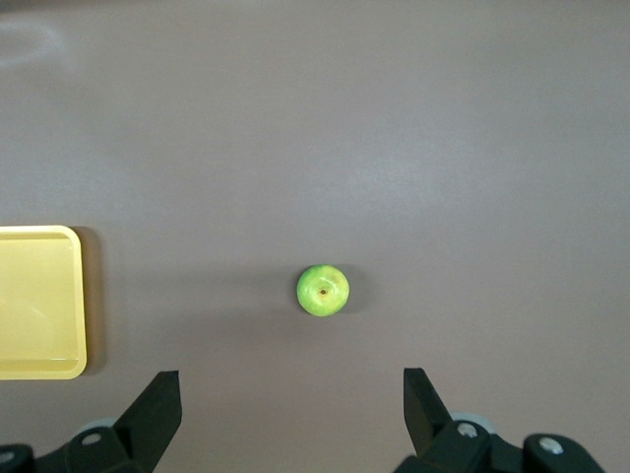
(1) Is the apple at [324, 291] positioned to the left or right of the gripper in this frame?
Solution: I'm going with right.
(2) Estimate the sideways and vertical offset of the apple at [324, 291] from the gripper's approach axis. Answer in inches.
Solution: It's 1.0 in to the right and 2.7 in down in the gripper's frame.
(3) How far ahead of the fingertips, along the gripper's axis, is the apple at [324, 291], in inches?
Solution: That'd be 16.2 in.
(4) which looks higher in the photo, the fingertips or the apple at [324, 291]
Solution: The apple at [324, 291] is higher in the photo.
